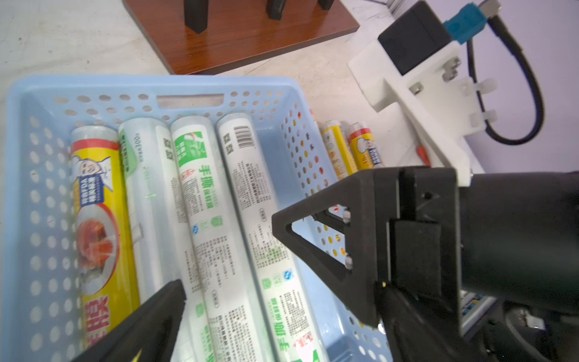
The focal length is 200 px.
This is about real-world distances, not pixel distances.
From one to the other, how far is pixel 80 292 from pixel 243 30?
1.287 ft

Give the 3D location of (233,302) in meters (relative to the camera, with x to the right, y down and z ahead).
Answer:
(-0.047, 0.104, 0.182)

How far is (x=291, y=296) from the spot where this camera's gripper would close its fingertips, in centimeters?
11.9

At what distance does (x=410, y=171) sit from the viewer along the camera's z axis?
0.311 ft

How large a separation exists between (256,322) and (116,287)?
12.0 cm

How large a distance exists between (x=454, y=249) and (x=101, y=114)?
0.929ft

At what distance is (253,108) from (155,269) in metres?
0.20

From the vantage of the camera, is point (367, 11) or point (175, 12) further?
point (367, 11)

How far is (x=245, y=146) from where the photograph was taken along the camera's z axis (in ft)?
0.79

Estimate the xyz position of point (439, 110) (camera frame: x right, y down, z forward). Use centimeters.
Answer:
(9.6, -3.9, 12.7)

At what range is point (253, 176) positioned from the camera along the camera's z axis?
231mm

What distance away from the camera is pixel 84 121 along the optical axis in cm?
19.4

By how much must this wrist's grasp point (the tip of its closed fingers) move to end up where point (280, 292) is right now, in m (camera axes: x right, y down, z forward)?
(-0.005, 0.054, 0.102)

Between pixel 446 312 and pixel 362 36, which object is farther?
pixel 362 36

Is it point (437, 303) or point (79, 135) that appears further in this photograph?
point (79, 135)

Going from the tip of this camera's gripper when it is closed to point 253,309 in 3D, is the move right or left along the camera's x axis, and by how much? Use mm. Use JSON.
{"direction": "left", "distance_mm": 30}

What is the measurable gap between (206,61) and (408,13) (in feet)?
0.92

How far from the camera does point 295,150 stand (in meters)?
0.28

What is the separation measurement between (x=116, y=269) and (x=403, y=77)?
25.0cm

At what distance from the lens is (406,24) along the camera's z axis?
4.69 inches

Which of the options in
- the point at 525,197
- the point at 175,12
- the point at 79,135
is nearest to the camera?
the point at 525,197

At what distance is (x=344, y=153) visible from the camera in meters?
0.31

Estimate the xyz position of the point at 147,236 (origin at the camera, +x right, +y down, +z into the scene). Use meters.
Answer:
(-0.122, 0.048, 0.180)

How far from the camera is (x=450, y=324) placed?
8.1 cm

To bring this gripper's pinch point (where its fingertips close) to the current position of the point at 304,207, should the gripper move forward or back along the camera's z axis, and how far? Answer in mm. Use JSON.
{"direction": "forward", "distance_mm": 33}

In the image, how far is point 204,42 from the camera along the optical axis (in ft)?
1.04

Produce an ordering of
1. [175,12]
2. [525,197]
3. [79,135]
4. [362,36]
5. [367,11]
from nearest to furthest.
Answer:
[525,197] → [79,135] → [175,12] → [362,36] → [367,11]
